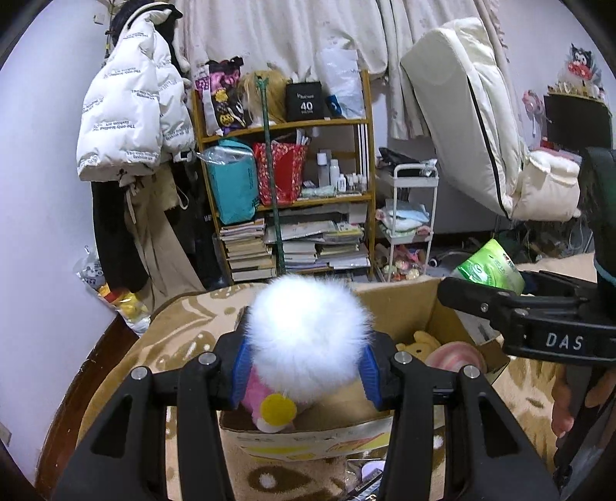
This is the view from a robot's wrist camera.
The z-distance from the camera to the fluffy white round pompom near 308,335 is 3.3 in.
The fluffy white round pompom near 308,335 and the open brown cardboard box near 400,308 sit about 8.6 in from each other.
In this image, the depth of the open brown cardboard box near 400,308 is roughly 10.5 in.
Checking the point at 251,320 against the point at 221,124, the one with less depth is the point at 251,320.
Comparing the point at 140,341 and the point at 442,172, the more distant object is the point at 442,172.
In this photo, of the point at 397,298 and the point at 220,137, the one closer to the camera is the point at 397,298.
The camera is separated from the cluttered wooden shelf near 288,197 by 36.9 in.
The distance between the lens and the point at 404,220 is 34.5 in.
